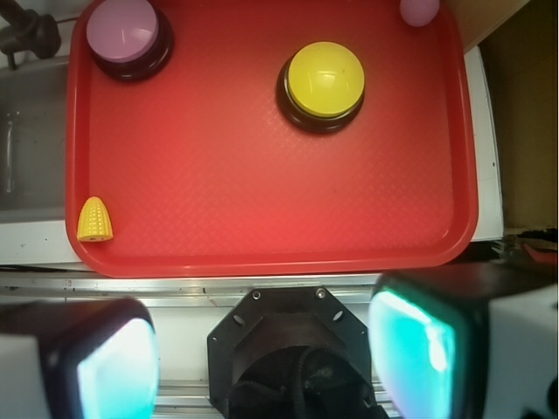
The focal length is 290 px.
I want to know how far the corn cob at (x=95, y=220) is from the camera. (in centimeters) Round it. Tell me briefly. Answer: The corn cob at (x=95, y=220) lies at roughly 30 centimeters from the camera.
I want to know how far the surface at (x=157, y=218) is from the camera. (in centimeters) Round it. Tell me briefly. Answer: The surface at (x=157, y=218) lies at roughly 32 centimeters from the camera.
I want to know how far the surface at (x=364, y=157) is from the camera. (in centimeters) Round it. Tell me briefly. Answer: The surface at (x=364, y=157) lies at roughly 33 centimeters from the camera.
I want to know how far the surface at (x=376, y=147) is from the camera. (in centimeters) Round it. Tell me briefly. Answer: The surface at (x=376, y=147) lies at roughly 33 centimeters from the camera.
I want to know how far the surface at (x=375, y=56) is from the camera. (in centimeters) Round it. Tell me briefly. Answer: The surface at (x=375, y=56) lies at roughly 33 centimeters from the camera.
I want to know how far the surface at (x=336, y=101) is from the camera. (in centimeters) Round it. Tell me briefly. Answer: The surface at (x=336, y=101) lies at roughly 29 centimeters from the camera.
